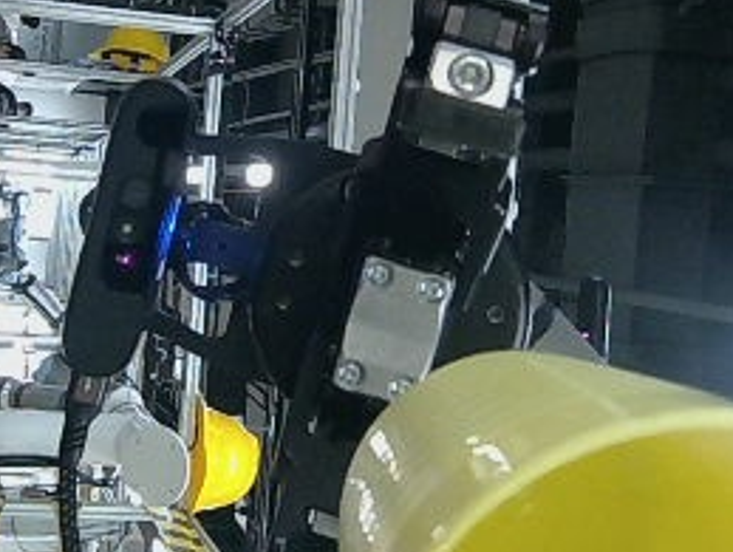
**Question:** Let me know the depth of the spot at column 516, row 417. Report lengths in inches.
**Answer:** 6.7 in.

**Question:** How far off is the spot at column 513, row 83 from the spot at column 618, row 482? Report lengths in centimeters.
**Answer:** 10.0 cm.

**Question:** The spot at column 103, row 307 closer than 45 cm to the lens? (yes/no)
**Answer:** Yes.

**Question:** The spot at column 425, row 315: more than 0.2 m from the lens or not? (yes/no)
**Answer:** Yes.

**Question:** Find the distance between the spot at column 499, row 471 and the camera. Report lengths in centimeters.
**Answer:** 15.1 cm.

